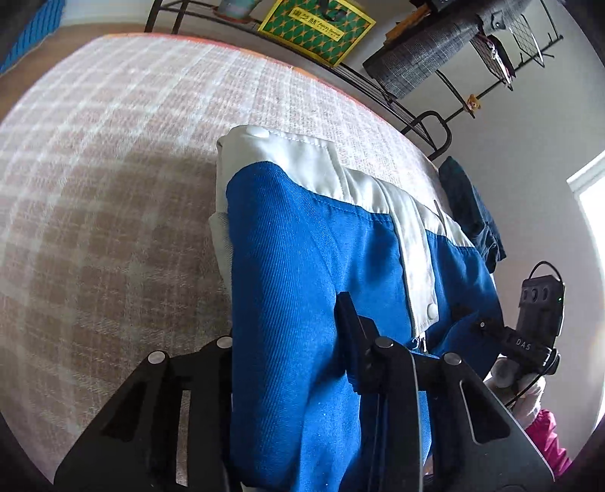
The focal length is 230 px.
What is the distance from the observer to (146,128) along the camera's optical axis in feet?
0.481

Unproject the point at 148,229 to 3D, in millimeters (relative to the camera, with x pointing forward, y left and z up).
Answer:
(126, 100, 6)

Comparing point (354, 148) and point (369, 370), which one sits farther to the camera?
point (354, 148)

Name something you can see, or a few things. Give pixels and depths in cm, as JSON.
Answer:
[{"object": "checked bedspread", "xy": [113, 170], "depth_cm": 12.1}]

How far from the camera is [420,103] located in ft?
4.161

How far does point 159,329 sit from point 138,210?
78 millimetres

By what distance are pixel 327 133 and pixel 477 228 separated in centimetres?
40.5

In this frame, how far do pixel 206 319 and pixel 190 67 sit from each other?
0.927 ft

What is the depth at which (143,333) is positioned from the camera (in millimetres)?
101

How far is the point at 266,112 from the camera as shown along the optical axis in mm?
235

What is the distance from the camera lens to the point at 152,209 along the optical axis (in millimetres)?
133

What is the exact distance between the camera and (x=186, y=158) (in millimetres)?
162

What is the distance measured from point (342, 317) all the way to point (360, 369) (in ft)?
0.092

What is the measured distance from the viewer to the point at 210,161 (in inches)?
6.78

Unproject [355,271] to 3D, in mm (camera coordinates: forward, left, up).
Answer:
(152, -35, -21)

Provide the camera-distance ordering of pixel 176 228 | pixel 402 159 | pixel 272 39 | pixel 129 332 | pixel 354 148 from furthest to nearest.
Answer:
pixel 272 39 > pixel 402 159 > pixel 354 148 > pixel 176 228 > pixel 129 332

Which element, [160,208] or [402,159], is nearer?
[160,208]

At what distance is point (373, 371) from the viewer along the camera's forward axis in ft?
0.221
